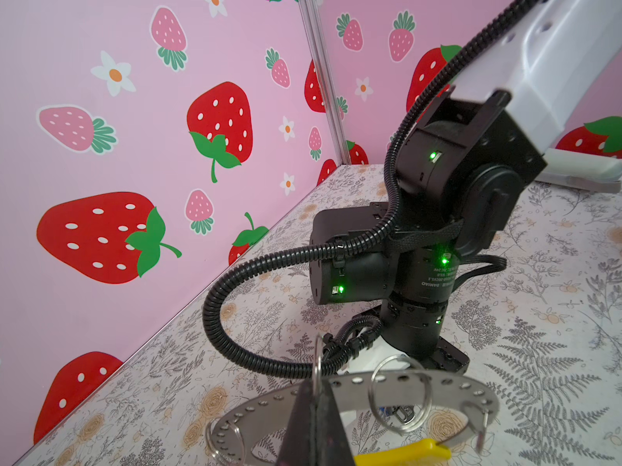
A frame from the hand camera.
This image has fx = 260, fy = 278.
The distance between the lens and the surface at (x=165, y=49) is 54.1 centimeters.
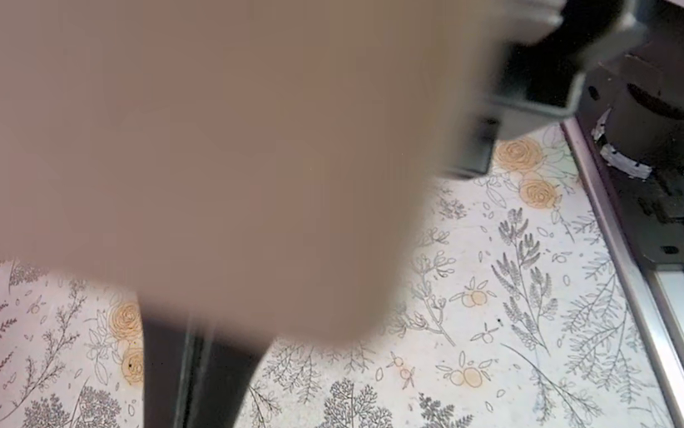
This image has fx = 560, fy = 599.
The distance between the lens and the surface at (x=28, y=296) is 46.4 centimeters.
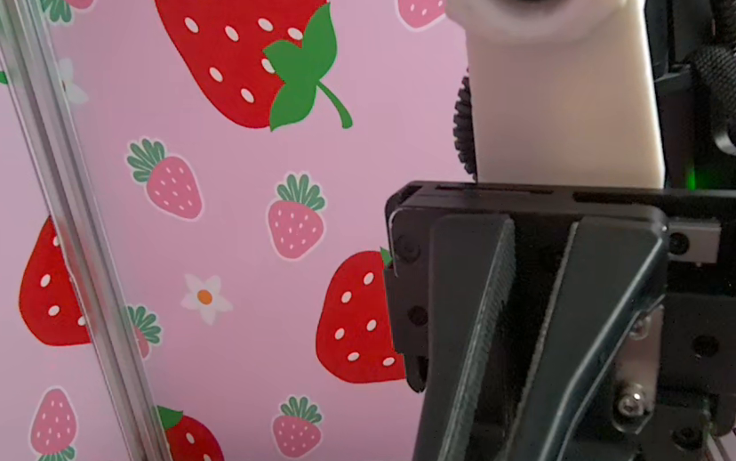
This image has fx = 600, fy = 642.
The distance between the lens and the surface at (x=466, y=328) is 12.3 centimeters.
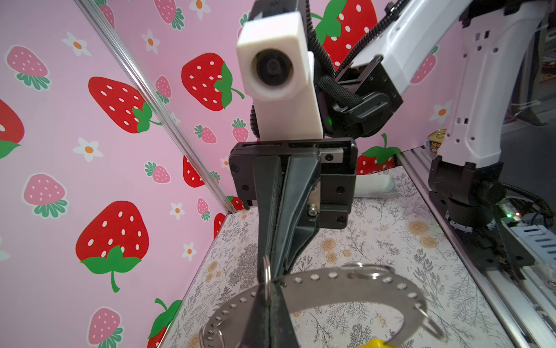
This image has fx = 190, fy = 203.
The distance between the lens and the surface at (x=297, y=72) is 10.6 centimeters.
